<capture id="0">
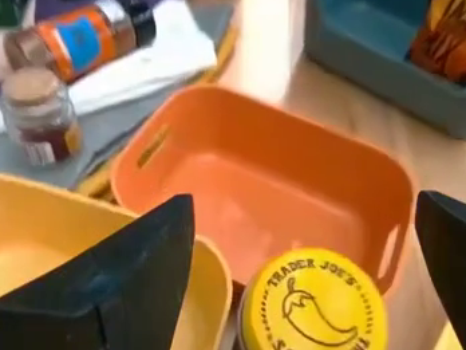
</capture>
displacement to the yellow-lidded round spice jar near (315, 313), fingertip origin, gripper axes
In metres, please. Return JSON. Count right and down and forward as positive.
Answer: {"right_m": 0.009, "down_m": 0.049, "forward_m": 0.022}
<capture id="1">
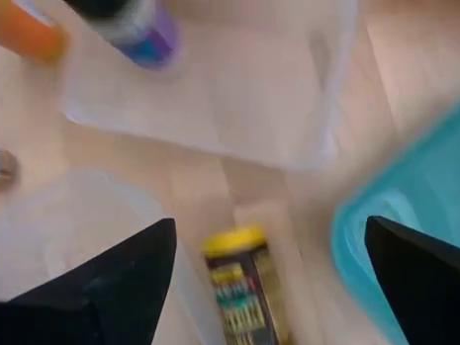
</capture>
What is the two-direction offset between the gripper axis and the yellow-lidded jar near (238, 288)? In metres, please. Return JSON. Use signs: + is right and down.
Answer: {"right_m": -0.011, "down_m": 0.090}
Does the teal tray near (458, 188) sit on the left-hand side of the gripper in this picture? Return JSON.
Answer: {"result": false}
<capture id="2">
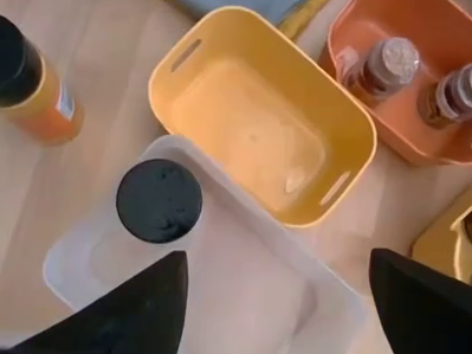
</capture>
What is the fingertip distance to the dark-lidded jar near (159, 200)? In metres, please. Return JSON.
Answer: {"result_m": 0.109}
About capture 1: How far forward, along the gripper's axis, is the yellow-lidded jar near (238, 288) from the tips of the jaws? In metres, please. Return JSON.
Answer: {"result_m": 0.083}
